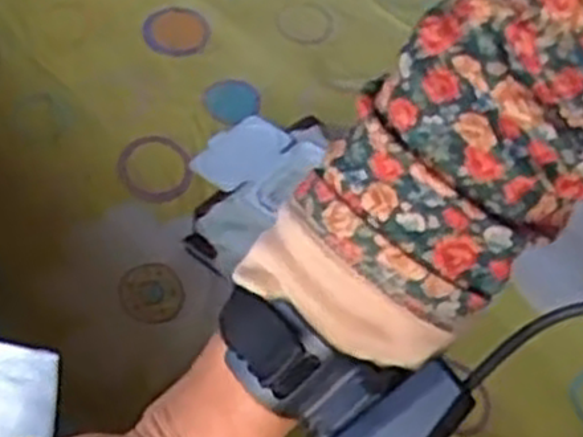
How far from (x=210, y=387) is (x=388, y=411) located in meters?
0.069

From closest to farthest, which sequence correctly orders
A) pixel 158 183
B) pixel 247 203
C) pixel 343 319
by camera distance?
1. pixel 343 319
2. pixel 247 203
3. pixel 158 183

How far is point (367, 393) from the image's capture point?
38.2cm

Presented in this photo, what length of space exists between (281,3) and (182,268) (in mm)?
364

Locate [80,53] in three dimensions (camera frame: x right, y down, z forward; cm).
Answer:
(-22.9, -18.0, 100.5)

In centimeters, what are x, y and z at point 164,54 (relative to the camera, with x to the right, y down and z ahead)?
(-13.9, -18.0, 103.0)

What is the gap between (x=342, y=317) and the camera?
37.1cm

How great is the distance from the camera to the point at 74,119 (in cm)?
96.3

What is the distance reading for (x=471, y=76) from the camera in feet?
1.118

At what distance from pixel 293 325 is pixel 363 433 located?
50 mm

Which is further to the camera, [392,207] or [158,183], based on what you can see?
[158,183]

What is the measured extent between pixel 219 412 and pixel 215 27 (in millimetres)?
742

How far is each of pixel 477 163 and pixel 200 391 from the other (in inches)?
5.52

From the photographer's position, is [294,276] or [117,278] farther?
[117,278]

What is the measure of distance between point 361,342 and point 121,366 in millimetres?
490

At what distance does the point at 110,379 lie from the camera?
81.9cm

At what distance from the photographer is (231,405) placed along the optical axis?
1.238ft

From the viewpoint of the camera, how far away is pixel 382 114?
1.202ft

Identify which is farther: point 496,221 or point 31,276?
point 31,276

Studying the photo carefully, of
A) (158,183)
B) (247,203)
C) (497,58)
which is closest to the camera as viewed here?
(497,58)

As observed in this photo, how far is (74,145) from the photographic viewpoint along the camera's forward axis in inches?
37.31

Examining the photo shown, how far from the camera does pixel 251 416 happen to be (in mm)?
378

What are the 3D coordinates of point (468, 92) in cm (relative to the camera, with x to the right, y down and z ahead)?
(5.9, -4.4, 34.8)
